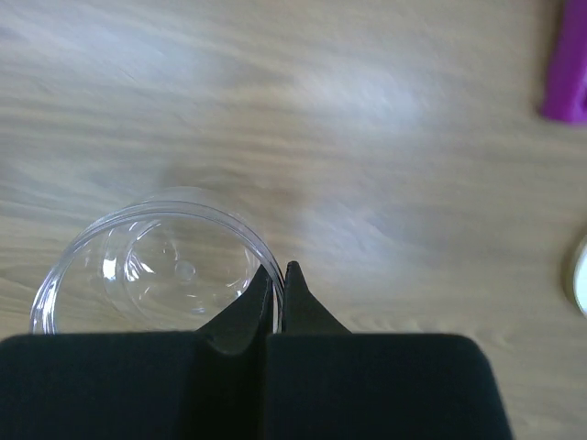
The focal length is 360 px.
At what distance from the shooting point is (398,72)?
0.633 feet

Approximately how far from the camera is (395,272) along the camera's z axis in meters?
0.229

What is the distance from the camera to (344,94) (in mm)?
194

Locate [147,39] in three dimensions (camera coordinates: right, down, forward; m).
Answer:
(-0.075, -0.092, 0.180)

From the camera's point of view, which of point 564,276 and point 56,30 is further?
point 564,276

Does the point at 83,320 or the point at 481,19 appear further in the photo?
the point at 83,320

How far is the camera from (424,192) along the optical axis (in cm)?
21.4

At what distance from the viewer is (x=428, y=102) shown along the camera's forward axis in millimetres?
199

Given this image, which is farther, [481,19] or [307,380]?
[481,19]

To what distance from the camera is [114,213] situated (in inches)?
8.01

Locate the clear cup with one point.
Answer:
[156, 266]

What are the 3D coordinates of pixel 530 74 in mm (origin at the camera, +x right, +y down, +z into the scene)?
(130, -82, 198)

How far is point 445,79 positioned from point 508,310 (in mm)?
160

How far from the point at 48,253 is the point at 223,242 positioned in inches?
4.05

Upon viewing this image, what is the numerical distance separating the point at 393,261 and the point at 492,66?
0.124m

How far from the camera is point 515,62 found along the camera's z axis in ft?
0.642

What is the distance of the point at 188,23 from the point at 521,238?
232 mm

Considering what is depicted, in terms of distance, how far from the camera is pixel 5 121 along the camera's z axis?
7.34 inches
